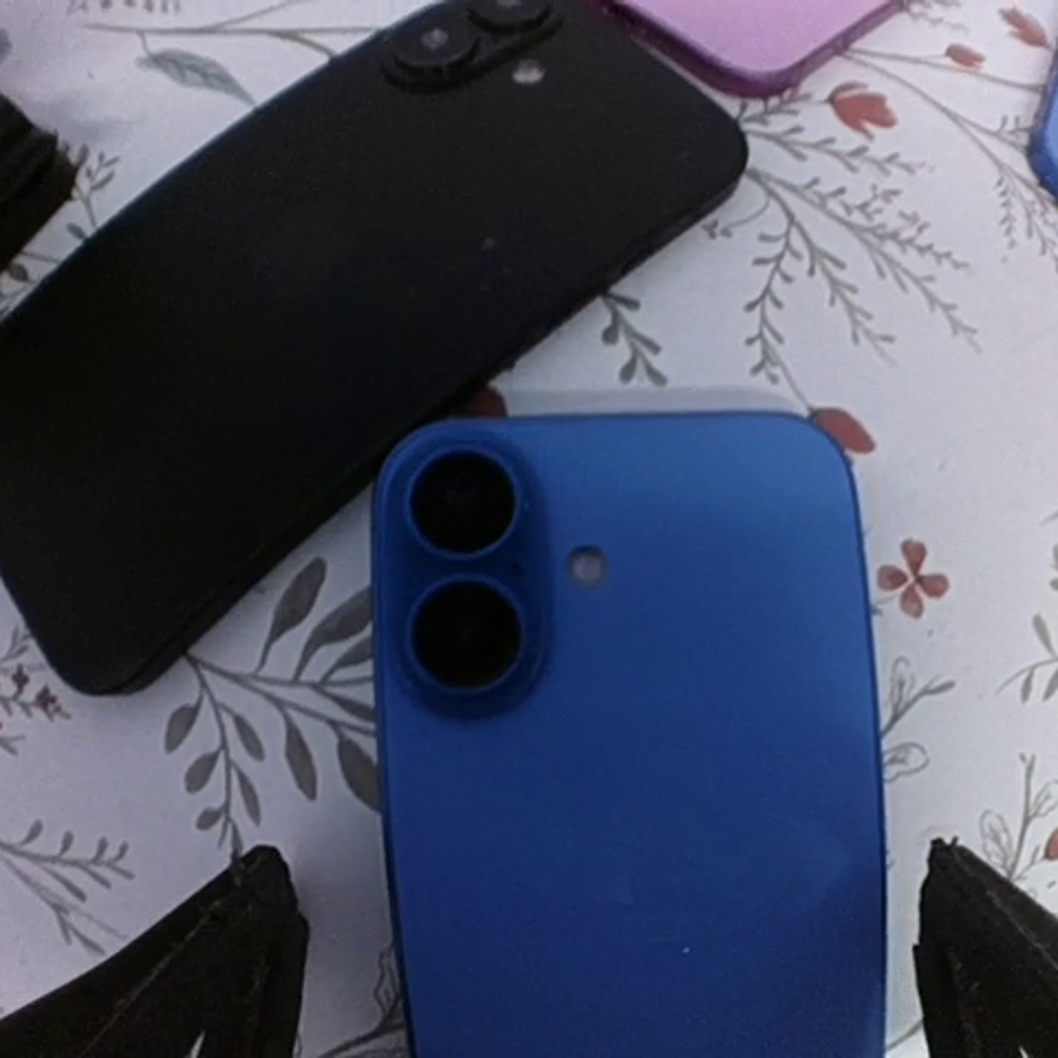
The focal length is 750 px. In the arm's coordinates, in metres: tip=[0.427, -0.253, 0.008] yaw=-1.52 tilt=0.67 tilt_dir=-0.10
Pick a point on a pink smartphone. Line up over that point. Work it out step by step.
Pink smartphone: at (748, 45)
Where the gripper would land: (608, 898)
Error right in the image ≈ 0.028 m
Error up in the image ≈ 0.148 m
Image right, in the arm's axes = (cos(yaw), sin(yaw)) = (cos(-1.52), sin(-1.52)) = (0.051, -0.999)
Image up, in the arm's axes = (-sin(yaw), cos(yaw)) = (0.999, 0.051)
Move = error right × image right + error up × image up = 0.028 × (0.051, -0.999) + 0.148 × (0.999, 0.051) = (0.149, -0.020) m
Goal = tip + move = (0.427, -0.253) + (0.149, -0.020) = (0.576, -0.273) m
Distance to move = √(0.149² + (-0.020)²) = 0.150 m
Lined up before the move (within 0.02 m)? 0.150 ≥ 0.02, so no
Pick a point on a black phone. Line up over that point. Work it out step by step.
Black phone: at (219, 369)
Where the gripper would land: (608, 898)
Error right in the image ≈ -0.060 m
Error up in the image ≈ 0.075 m
Image right, in the arm's axes = (cos(yaw), sin(yaw)) = (cos(-1.52), sin(-1.52)) = (0.051, -0.999)
Image up, in the arm's axes = (-sin(yaw), cos(yaw)) = (0.999, 0.051)
Move = error right × image right + error up × image up = -0.060 × (0.051, -0.999) + 0.075 × (0.999, 0.051) = (0.072, 0.064) m
Goal = tip + move = (0.427, -0.253) + (0.072, 0.064) = (0.499, -0.189) m
Distance to move = √(0.072² + 0.064²) = 0.096 m
Lined up before the move (within 0.02 m)? 0.096 ≥ 0.02, so no
